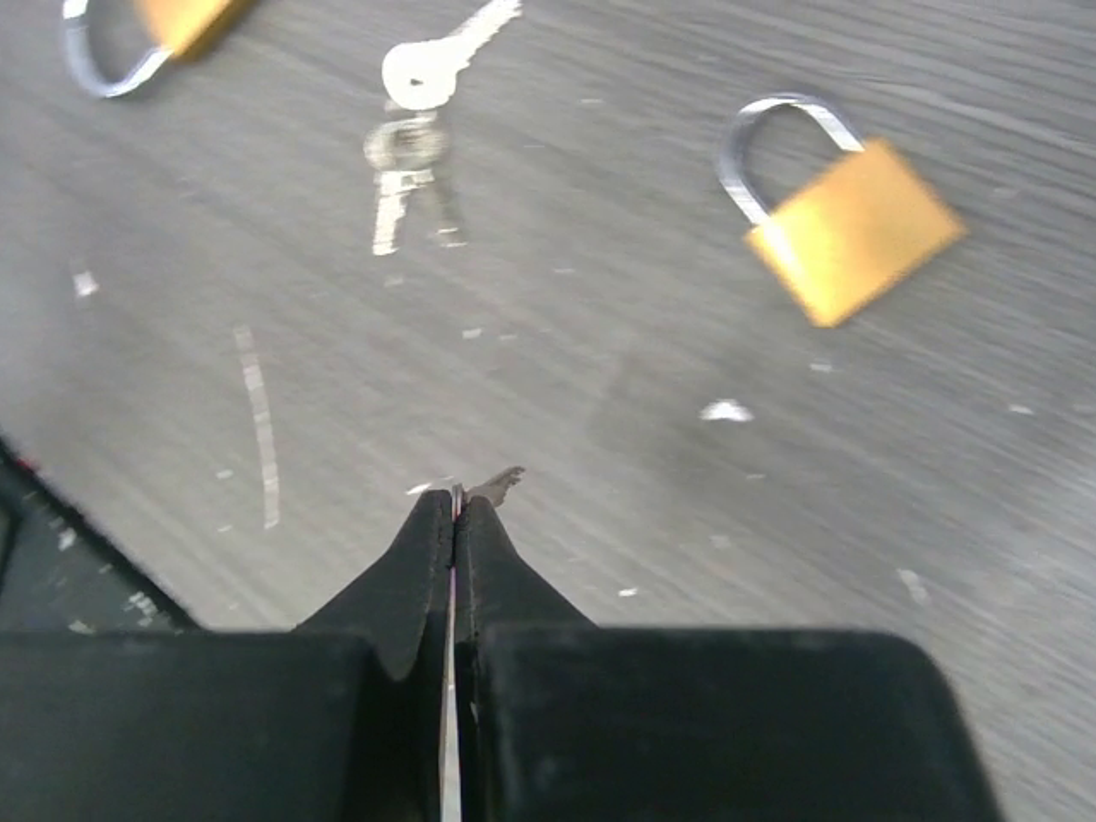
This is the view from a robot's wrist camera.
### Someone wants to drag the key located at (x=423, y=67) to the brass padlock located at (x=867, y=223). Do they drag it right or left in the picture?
Right

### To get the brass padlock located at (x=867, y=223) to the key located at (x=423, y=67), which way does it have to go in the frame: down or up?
Up

